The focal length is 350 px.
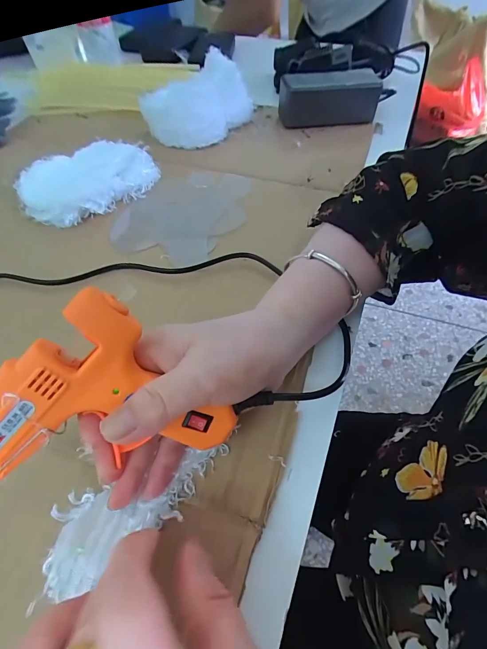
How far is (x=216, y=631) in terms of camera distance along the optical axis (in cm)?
13.5

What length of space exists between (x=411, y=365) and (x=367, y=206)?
103.6cm

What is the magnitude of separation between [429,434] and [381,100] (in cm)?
46.8

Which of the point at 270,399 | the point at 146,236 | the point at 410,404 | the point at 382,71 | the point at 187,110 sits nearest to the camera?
the point at 270,399

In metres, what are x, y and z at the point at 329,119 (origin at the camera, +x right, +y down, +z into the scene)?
(0.120, -0.286, 0.482)

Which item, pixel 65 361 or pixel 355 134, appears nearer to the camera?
pixel 65 361

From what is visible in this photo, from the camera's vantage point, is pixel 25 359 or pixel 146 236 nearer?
pixel 25 359

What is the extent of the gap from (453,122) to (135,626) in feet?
7.63

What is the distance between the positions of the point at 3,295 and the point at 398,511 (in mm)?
369

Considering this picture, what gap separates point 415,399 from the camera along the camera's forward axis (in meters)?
1.08

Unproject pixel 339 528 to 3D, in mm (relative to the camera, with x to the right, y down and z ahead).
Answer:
(99, 211, 358)

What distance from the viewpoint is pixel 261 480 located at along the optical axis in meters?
0.22

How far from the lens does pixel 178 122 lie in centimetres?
45.9

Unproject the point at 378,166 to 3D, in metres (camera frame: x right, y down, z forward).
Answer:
(0.105, -0.123, 0.270)

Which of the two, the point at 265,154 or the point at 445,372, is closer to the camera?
the point at 265,154

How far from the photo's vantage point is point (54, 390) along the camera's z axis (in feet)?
0.55

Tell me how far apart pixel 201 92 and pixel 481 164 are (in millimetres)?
356

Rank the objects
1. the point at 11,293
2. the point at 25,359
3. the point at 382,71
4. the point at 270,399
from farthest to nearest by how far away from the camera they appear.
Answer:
the point at 382,71
the point at 11,293
the point at 270,399
the point at 25,359

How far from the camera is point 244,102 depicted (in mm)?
509

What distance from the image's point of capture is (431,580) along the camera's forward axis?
21.9 cm

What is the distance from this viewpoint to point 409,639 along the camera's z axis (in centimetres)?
21.4

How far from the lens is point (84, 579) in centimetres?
17.5

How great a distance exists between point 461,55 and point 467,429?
2341 millimetres
